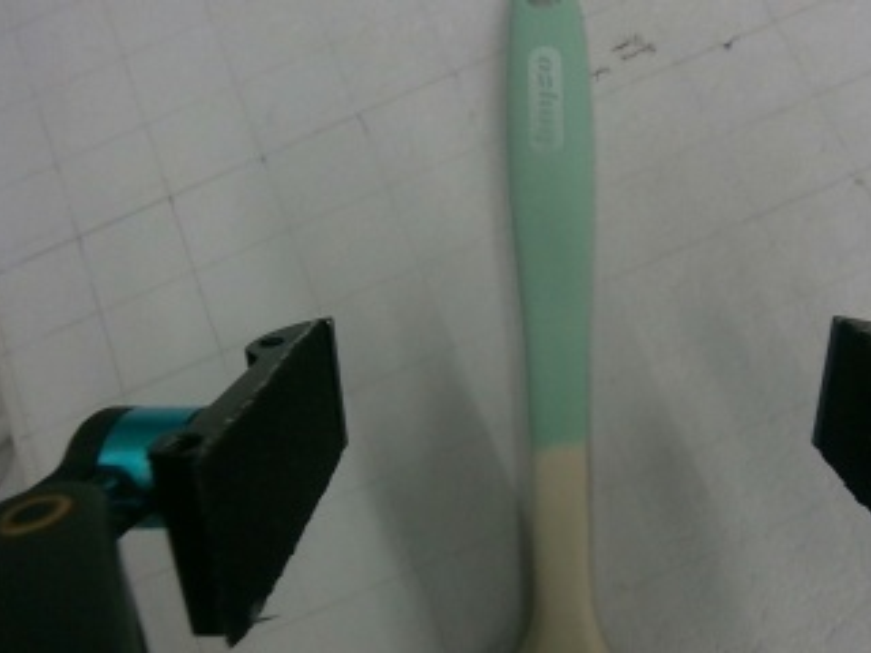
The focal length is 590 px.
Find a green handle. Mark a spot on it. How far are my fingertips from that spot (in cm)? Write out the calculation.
Where the fingertips would meet: at (563, 360), depth ~ 11.2 cm
Green handle: at (551, 112), depth ~ 13.3 cm
Forward = object depth - fingertip depth = 13.3 - 11.2 = 2.1 cm
Right of the fingertips ~ -0.1 cm
Down from the fingertips ~ -5.5 cm
Straight-line distance = sqrt(forward**2 + right**2 + down**2) = sqrt(2.1**2 + (-0.1)**2 + (-5.5)**2) = 5.9 cm
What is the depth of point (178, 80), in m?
0.142
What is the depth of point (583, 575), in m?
0.117
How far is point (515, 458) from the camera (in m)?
0.123
